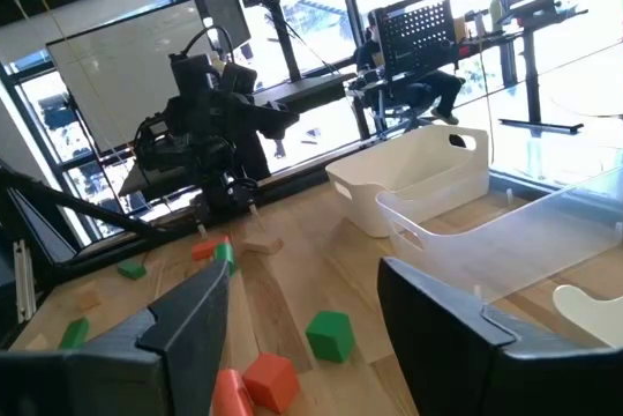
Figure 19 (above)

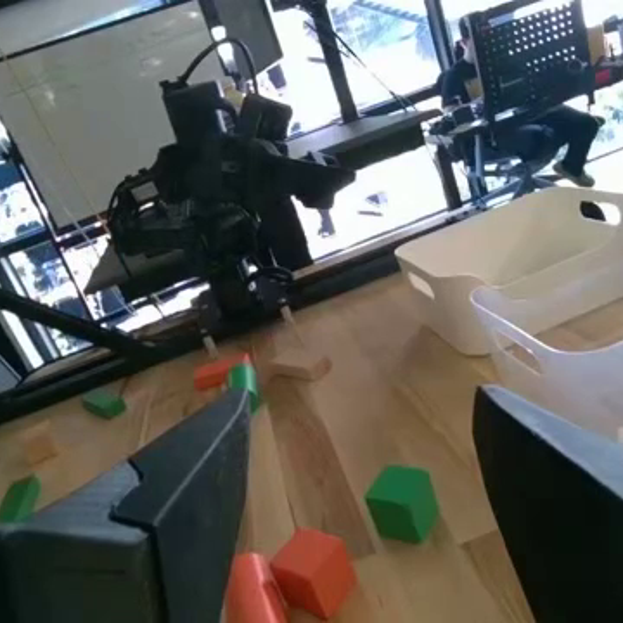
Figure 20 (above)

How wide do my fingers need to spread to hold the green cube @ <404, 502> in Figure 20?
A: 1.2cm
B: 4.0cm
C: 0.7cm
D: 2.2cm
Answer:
B
